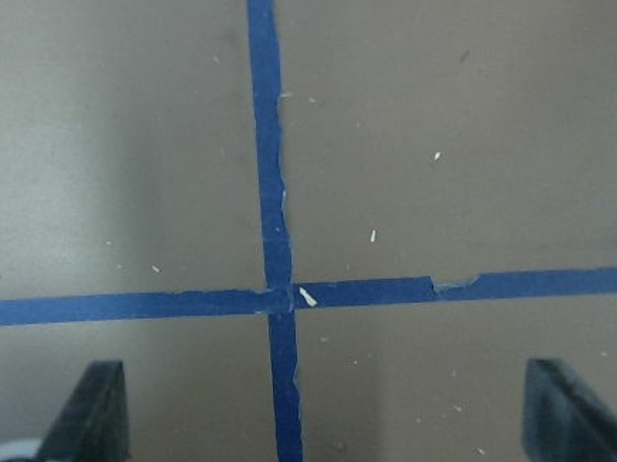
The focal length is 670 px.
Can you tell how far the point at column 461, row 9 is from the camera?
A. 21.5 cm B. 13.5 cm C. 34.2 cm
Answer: A
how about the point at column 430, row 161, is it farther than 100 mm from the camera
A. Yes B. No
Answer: A
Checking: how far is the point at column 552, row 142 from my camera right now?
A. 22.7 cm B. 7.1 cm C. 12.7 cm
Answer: A
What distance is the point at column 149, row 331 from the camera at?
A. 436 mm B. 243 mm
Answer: B
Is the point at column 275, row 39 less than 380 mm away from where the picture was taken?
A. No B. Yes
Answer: B
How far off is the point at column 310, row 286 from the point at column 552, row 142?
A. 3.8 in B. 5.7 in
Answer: A
